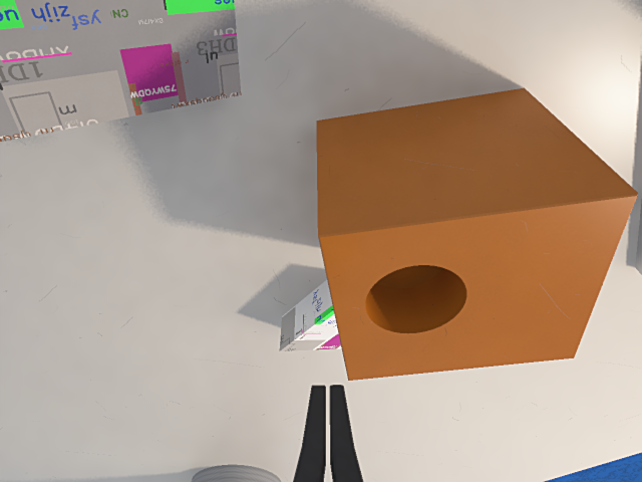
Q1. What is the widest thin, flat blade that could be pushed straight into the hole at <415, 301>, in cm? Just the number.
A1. 3.3

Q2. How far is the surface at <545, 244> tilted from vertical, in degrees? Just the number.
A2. 90

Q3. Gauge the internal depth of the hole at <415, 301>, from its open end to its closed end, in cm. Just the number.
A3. 2.2

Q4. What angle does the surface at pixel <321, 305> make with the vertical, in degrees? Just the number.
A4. 0

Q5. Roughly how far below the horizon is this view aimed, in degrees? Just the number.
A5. 50

